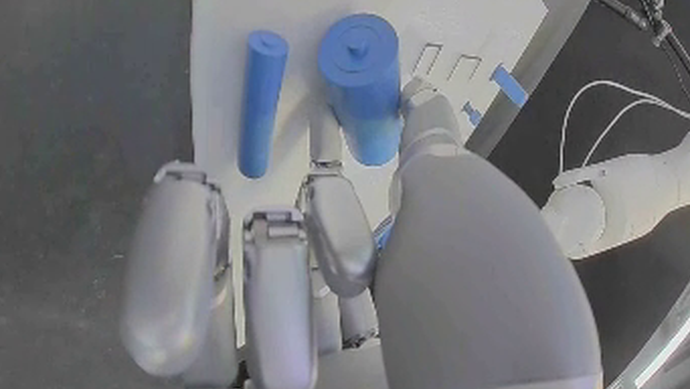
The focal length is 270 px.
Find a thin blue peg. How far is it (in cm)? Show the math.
Position in the image: (264, 100)
Endpoints: (255, 178), (268, 32)
Span in pixels = √((268 − 255)² + (178 − 32)²) = 147 px
True span ≈ 4.8 cm
Distance from the camera = focal length × true span / span in pixels = 270 × 4.8 / 147 = 8.8 cm
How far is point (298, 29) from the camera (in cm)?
9.5
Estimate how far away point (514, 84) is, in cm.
26.5
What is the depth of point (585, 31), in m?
0.561
